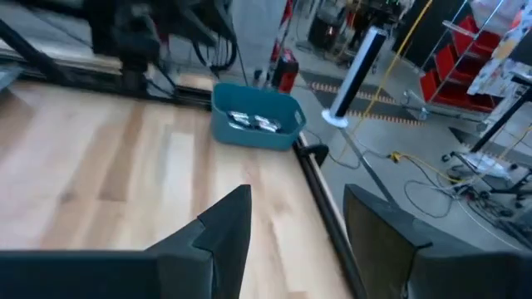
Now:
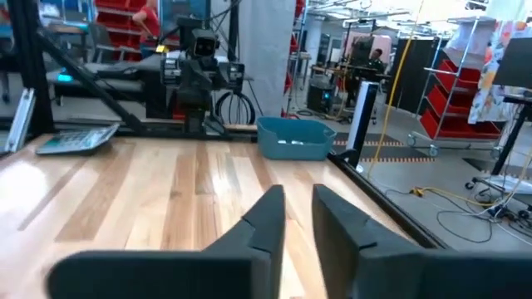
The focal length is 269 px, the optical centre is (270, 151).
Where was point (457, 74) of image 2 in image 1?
[475, 37]
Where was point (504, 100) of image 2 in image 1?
[513, 79]
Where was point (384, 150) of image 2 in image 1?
[376, 106]
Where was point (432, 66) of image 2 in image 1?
[453, 19]
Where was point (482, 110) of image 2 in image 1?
[486, 81]
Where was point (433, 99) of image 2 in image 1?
[441, 59]
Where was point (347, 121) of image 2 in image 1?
[345, 65]
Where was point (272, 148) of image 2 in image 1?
[224, 130]
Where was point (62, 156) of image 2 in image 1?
out of view
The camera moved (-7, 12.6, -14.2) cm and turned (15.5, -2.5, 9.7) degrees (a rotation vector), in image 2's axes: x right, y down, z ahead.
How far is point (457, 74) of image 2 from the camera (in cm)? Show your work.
In image 1: (475, 37)
Lens distortion: small
Without the rotation = (475, 37) rotated by (-15.5, 2.5, -9.7) degrees = (460, 82)
Shift in y = 82 - 74 = 8 px, too small to triangulate
Depth ≈ 337.9 cm
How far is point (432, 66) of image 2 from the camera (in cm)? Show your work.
In image 1: (453, 19)
Lens distortion: small
Without the rotation = (453, 19) rotated by (-15.5, 2.5, -9.7) degrees = (433, 71)
Shift in y = 71 - 66 = 5 px, too small to triangulate
Depth ≈ 377.9 cm
